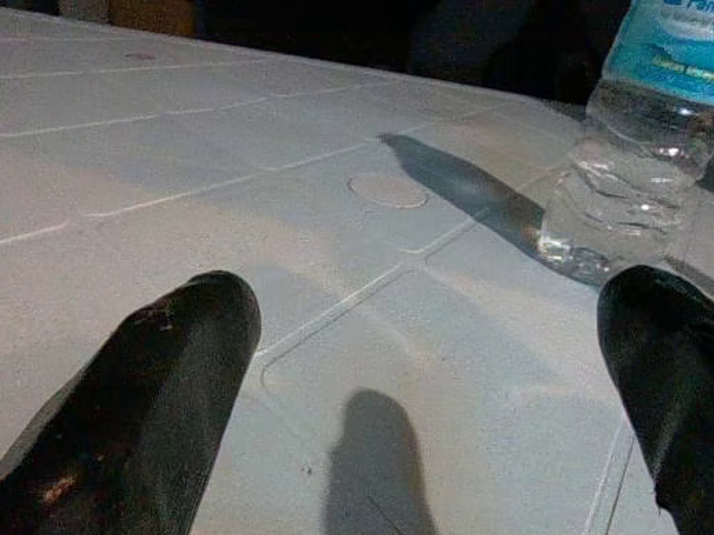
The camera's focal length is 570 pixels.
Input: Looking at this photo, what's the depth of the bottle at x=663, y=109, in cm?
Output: approx. 23 centimeters
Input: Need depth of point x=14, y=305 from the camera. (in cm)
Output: approx. 19 centimeters
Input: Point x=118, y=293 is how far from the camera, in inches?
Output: approx. 8 inches
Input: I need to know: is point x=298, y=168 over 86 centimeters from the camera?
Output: no
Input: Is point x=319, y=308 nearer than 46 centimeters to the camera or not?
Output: yes
